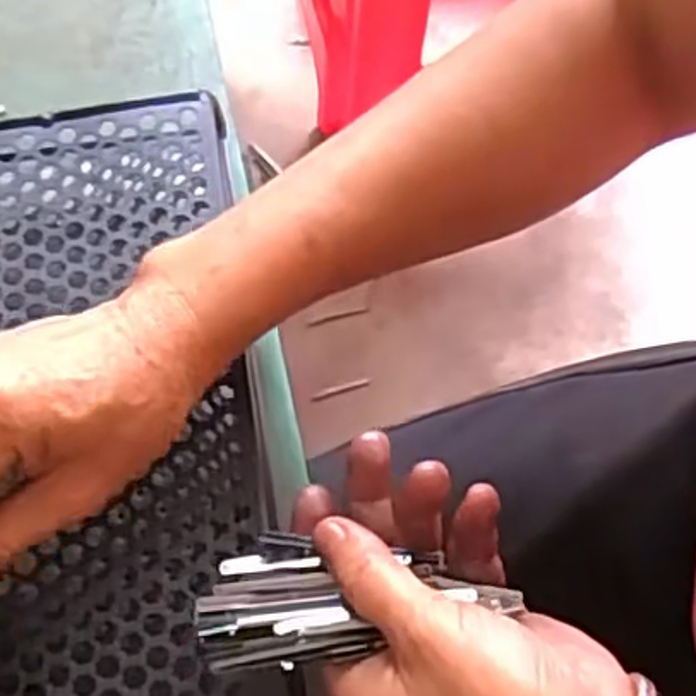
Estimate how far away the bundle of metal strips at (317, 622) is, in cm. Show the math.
Edge pixels: (194, 603), (522, 593)
Actual span: about 11.2 cm
Apparent span = sqrt((522 - 194)^2 + (603 - 593)^2) = 328 px
Focal length: about 970 px
Distance from the camera = focal length * actual span / apparent span = 970 * 11.2 / 328 = 33.1 cm
